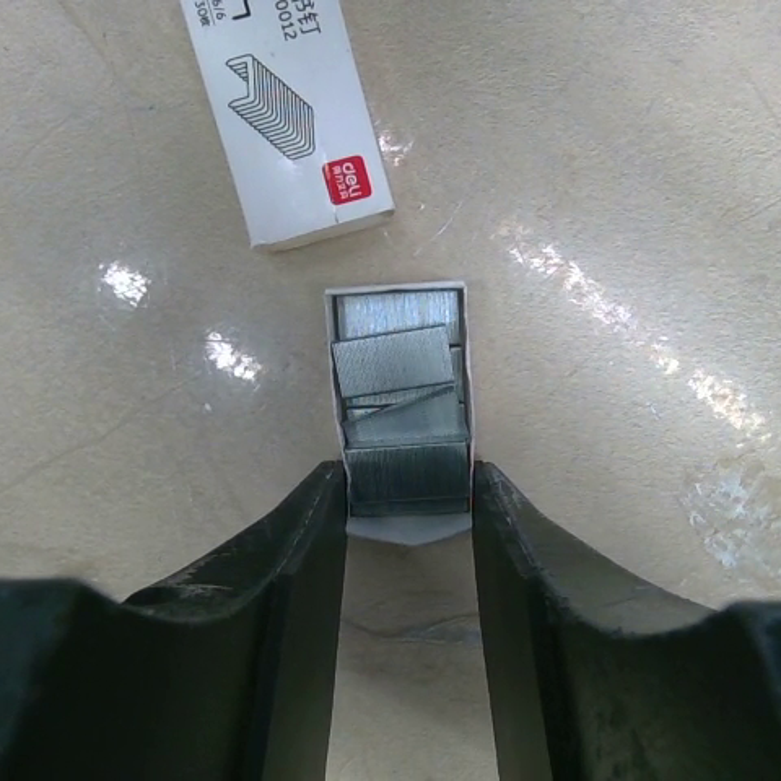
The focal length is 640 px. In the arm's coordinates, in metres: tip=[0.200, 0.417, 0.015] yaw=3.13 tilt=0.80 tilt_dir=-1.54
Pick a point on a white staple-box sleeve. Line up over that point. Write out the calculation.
White staple-box sleeve: pixel (287, 122)
Spot straight below the gripper: (410, 477)
Gap right in the image ~ -0.023 m
Gap up in the image ~ 0.075 m
Image right, in the arm's axes = (cos(yaw), sin(yaw)) = (cos(3.13), sin(3.13)) = (-1.000, 0.012)
Image up, in the arm's axes = (-sin(yaw), cos(yaw)) = (-0.012, -1.000)
Move = gap right * image right + gap up * image up = -0.023 * (-1.000, 0.012) + 0.075 * (-0.012, -1.000) = (0.022, -0.075) m
Target = tip + move = (0.200, 0.417) + (0.022, -0.075) = (0.222, 0.342) m
Length of the move = sqrt(0.022**2 + (-0.075)**2) = 0.078 m
Lined up before moving (within 0.02 m)? 0.078 >= 0.02, so no
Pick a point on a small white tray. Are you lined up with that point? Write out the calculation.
Small white tray: pixel (404, 527)
Spot straight below the gripper: (410, 477)
Gap right in the image ~ -0.001 m
Gap up in the image ~ -0.010 m
Image right, in the arm's axes = (cos(yaw), sin(yaw)) = (cos(3.13), sin(3.13)) = (-1.000, 0.012)
Image up, in the arm's axes = (-sin(yaw), cos(yaw)) = (-0.012, -1.000)
Move = gap right * image right + gap up * image up = -0.001 * (-1.000, 0.012) + (-0.010) * (-0.012, -1.000) = (0.001, 0.010) m
Target = tip + move = (0.200, 0.417) + (0.001, 0.010) = (0.201, 0.427) m
Length of the move = sqrt(0.001**2 + 0.010**2) = 0.010 m
Lined up (within 0.02 m)? 0.010 < 0.02, so yes
